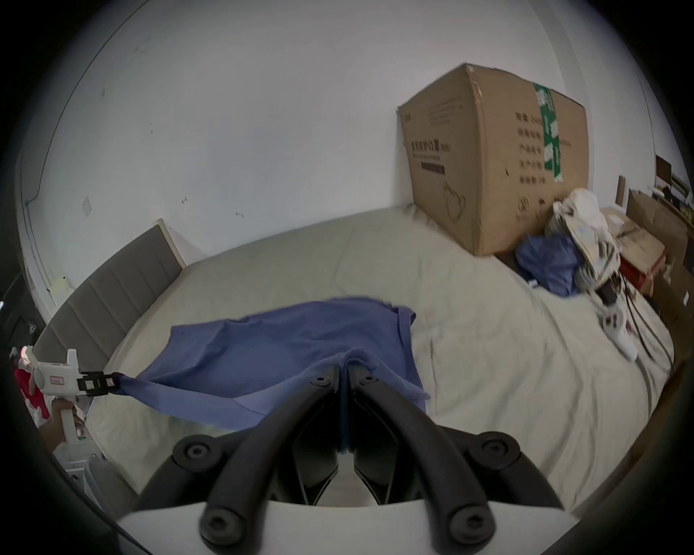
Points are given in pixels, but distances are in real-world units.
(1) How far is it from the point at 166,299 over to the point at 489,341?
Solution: Somewhere around 1233 mm.
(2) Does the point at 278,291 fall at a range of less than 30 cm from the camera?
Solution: No.
